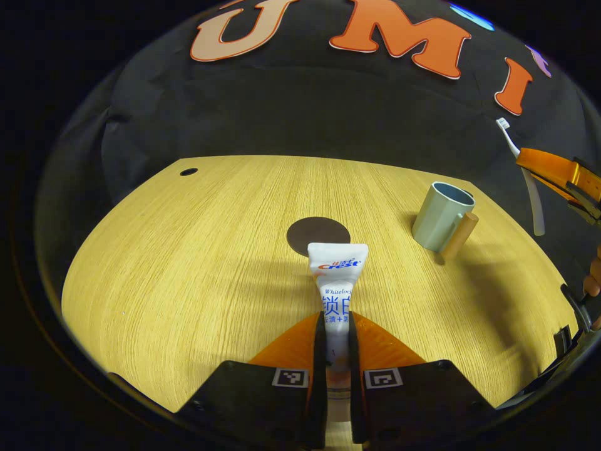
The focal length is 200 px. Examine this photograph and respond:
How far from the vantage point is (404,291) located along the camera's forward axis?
8.16 inches

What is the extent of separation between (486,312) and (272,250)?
0.319 metres

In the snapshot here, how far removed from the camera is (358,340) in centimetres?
9.4

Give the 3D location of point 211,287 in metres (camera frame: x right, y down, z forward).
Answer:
(-0.108, 0.080, 0.210)

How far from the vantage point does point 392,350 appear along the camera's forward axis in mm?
77

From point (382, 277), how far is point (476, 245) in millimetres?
239

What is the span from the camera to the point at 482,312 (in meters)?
0.159

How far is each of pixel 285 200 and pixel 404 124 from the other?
521mm

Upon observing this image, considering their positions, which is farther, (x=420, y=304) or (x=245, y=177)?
(x=245, y=177)

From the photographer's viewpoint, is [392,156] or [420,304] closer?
[420,304]

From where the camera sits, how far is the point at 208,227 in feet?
0.988

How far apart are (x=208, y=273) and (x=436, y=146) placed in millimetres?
796

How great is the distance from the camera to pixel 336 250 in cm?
14.7

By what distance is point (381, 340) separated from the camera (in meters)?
0.090

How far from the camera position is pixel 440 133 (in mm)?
519

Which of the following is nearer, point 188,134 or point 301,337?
point 301,337

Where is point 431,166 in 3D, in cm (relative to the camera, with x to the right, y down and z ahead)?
(49.4, -26.8, 62.4)

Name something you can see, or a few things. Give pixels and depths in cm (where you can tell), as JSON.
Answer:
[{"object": "white toothpaste tube", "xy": [337, 275], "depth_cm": 13.9}, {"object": "pale grey-green cup", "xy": [441, 215], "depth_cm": 22.5}, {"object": "dark round coaster", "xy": [318, 234]}, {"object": "wooden desktop", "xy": [185, 282], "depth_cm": 21.7}, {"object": "white toothbrush", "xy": [534, 204]}]
